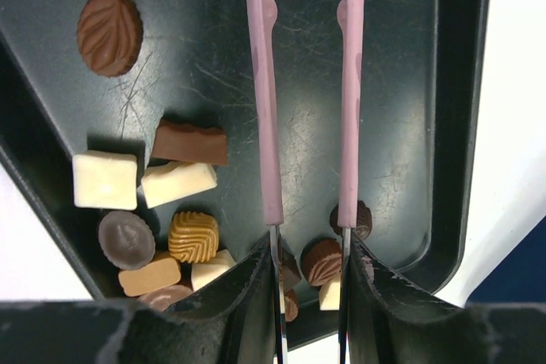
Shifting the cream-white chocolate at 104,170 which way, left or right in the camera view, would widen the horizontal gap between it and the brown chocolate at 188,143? left
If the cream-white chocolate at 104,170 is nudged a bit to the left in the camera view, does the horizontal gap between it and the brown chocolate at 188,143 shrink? no
